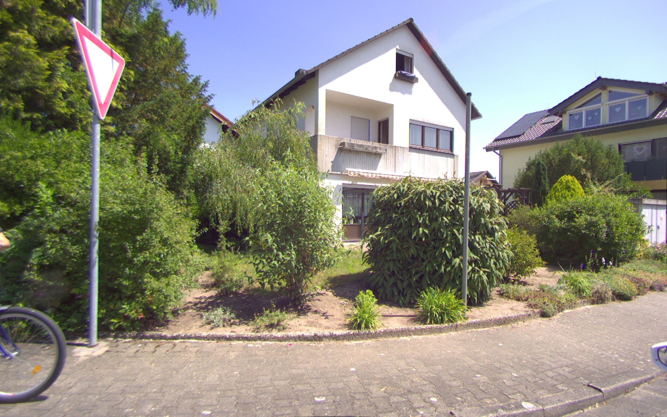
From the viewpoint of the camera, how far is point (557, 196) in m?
9.63

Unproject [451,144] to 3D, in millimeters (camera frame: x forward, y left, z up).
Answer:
(15415, -5184, 2892)

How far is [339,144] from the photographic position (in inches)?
472

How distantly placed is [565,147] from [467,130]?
14.8m

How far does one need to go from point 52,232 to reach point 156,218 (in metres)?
1.14

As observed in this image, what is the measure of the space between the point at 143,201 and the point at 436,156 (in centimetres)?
1304

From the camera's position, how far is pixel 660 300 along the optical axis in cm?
591

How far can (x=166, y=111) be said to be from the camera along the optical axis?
6.85m

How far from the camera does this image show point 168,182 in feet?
28.6

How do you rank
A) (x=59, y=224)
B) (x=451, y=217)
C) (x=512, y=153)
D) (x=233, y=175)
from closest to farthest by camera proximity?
(x=59, y=224) → (x=451, y=217) → (x=233, y=175) → (x=512, y=153)

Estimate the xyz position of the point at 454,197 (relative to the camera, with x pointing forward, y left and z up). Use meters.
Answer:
(5.22, -1.81, 0.20)

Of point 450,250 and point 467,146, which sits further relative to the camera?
point 450,250

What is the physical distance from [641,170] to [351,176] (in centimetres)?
1728

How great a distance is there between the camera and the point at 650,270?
749 cm

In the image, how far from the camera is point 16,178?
12.9 feet

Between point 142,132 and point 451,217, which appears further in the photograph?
point 142,132

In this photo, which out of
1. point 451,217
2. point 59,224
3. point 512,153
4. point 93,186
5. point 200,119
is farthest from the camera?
point 512,153

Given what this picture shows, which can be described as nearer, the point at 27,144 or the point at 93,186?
the point at 93,186

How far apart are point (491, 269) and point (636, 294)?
362 centimetres

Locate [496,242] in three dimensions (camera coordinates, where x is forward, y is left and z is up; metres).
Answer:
(5.21, -2.44, -0.46)

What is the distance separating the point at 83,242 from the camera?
3599mm

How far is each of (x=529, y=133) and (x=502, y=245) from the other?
938 inches

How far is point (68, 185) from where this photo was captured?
163 inches
